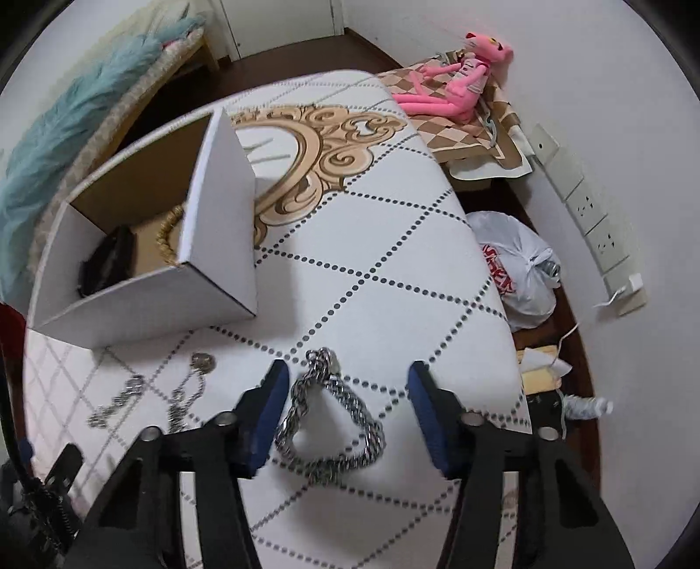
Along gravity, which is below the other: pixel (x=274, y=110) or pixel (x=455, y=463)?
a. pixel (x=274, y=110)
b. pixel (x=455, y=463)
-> a. pixel (x=274, y=110)
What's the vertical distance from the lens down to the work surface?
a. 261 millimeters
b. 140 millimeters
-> b. 140 millimeters
